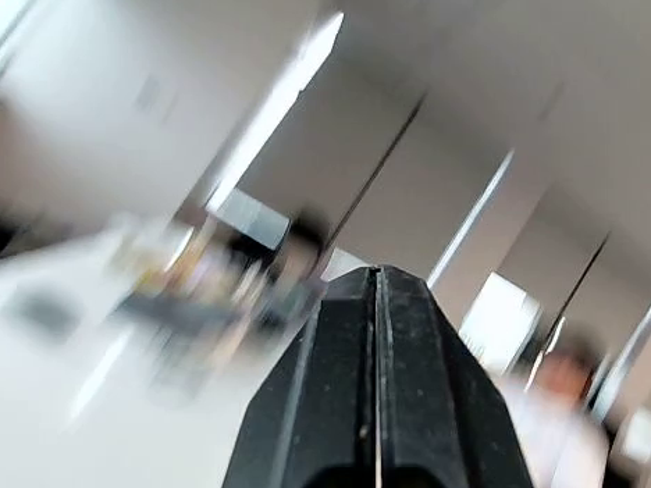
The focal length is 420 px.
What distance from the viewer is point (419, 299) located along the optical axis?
7.3 centimetres

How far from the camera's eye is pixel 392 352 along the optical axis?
6.3 cm

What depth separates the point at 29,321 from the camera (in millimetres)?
689

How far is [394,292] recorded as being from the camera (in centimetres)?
7.5

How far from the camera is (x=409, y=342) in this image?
0.064 m
